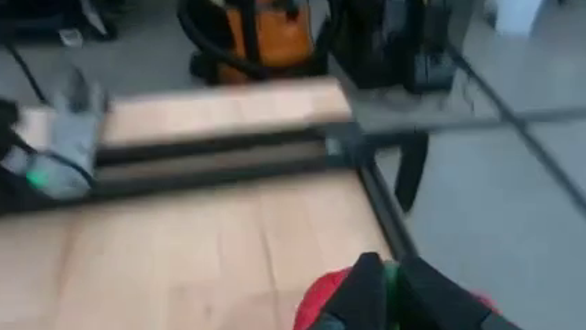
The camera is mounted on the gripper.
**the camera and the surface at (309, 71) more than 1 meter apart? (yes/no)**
yes

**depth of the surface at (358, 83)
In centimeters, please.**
I'd say 216.6 centimeters.

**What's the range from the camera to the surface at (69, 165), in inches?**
Roughly 19.1 inches from the viewpoint.

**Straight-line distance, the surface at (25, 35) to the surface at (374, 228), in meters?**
Straight line: 2.301 meters.

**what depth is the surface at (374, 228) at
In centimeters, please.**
44.9 centimeters.

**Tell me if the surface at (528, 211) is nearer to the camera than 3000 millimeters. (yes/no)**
yes

